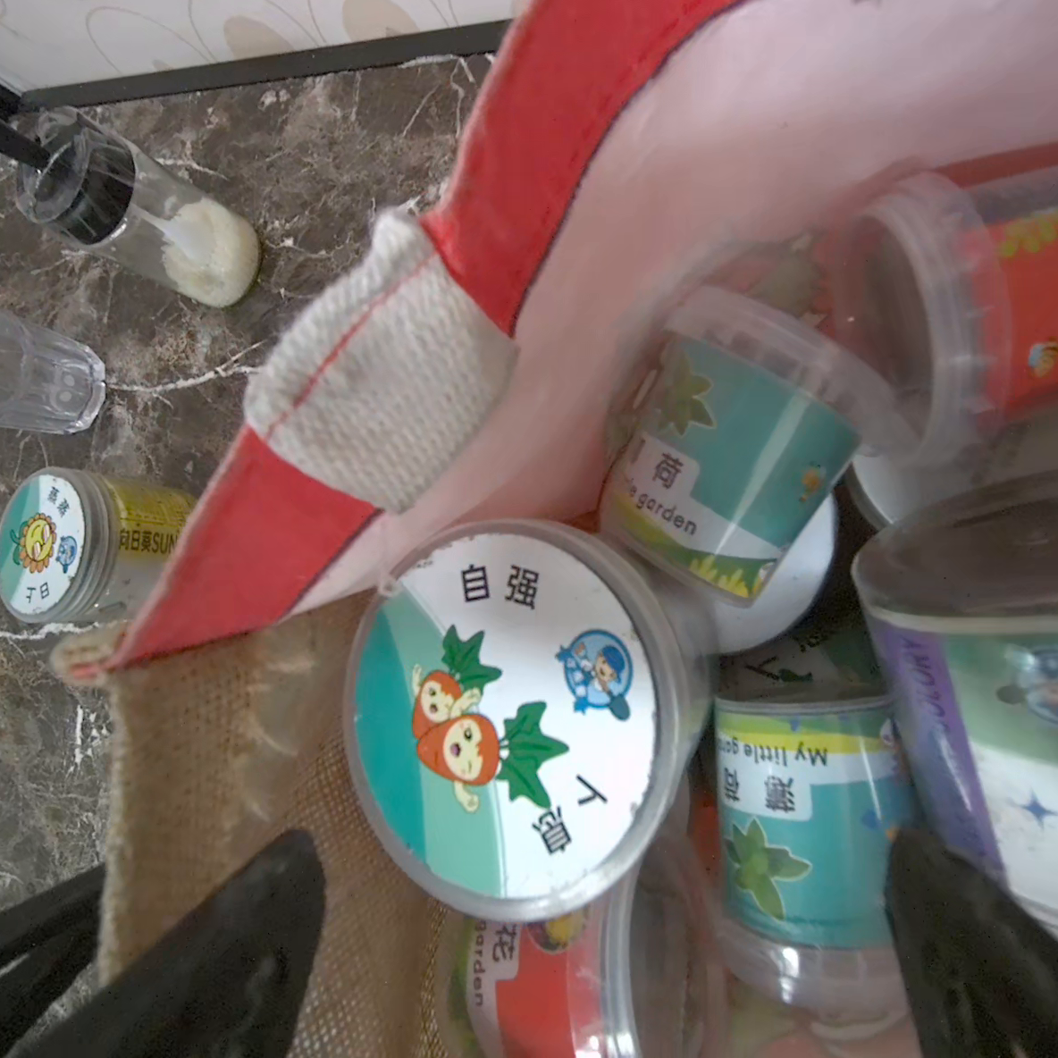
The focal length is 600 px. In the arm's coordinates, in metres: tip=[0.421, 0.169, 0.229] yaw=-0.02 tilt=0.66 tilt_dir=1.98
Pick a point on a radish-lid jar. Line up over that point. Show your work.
Radish-lid jar: at (508, 717)
Going straight down, the gripper lands at: (653, 799)
Error right in the picture: about -0.032 m
Error up in the picture: about 0.013 m
Picture right, in the arm's axes = (cos(yaw), sin(yaw)) = (cos(-0.02), sin(-0.02)) = (1.000, -0.020)
Picture up, in the arm's axes = (-sin(yaw), cos(yaw)) = (0.020, 1.000)
Move = error right * picture right + error up * picture up = -0.032 * (1.000, -0.020) + 0.013 * (0.020, 1.000) = (-0.032, 0.014) m
Target = tip + move = (0.421, 0.169) + (-0.032, 0.014) = (0.389, 0.183) m
Distance to move = sqrt((-0.032)^2 + 0.014^2) = 0.035 m
Lined up to begin with (within 0.02 m)? 0.035 >= 0.02, so no
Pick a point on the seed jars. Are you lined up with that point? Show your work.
Seed jars: at (760, 459)
Going straight down, the gripper lands at: (653, 799)
Error right in the picture: about 0.022 m
Error up in the picture: about 0.072 m
Picture right, in the arm's axes = (cos(yaw), sin(yaw)) = (cos(-0.02), sin(-0.02)) = (1.000, -0.020)
Picture up, in the arm's axes = (-sin(yaw), cos(yaw)) = (0.020, 1.000)
Move = error right * picture right + error up * picture up = 0.022 * (1.000, -0.020) + 0.072 * (0.020, 1.000) = (0.023, 0.072) m
Target = tip + move = (0.421, 0.169) + (0.023, 0.072) = (0.444, 0.241) m
Distance to move = sqrt(0.023^2 + 0.072^2) = 0.076 m
Lined up (within 0.02 m)? 0.076 >= 0.02, so no
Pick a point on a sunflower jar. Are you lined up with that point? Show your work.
Sunflower jar: at (46, 542)
Going straight down, the gripper lands at: (653, 799)
Error right in the picture: about -0.375 m
Error up in the picture: about 0.068 m
Picture right, in the arm's axes = (cos(yaw), sin(yaw)) = (cos(-0.02), sin(-0.02)) = (1.000, -0.020)
Picture up, in the arm's axes = (-sin(yaw), cos(yaw)) = (0.020, 1.000)
Move = error right * picture right + error up * picture up = -0.375 * (1.000, -0.020) + 0.068 * (0.020, 1.000) = (-0.374, 0.076) m
Target = tip + move = (0.421, 0.169) + (-0.374, 0.076) = (0.047, 0.245) m
Distance to move = sqrt((-0.374)^2 + 0.076^2) = 0.382 m
Lined up (within 0.02 m)? 0.382 >= 0.02, so no
